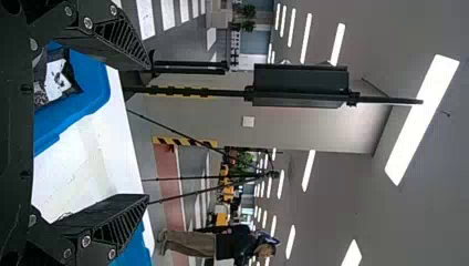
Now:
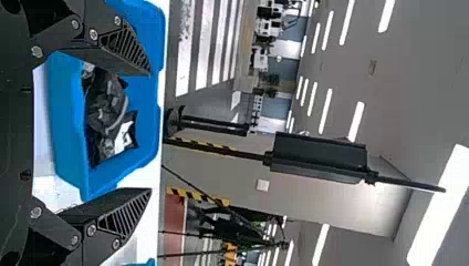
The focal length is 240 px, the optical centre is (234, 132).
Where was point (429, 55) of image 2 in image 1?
out of view
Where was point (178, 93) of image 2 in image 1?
[144, 36]
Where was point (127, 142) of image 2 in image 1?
[65, 86]
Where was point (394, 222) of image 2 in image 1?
[374, 139]
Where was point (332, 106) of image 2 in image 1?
[312, 33]
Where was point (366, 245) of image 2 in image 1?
[349, 163]
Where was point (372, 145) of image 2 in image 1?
[353, 69]
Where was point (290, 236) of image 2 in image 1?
[280, 166]
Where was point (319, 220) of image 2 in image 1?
[305, 147]
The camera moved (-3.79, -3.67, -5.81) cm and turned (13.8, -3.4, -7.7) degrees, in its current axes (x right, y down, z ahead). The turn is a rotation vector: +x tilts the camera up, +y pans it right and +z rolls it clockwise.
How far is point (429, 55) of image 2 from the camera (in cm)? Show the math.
Match in image 1: out of view, so can't triangulate
Estimated depth ~ 266.6 cm
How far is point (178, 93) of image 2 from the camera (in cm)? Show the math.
Match in image 1: (144, 36)
Lens distortion: small
With the camera's turn undone = (144, 36) rotated by (-13.8, 3.4, 7.7) degrees = (174, 90)
Shift in x = 174 - 178 = -4 px, too small to triangulate
Estimated depth ~ 288.7 cm
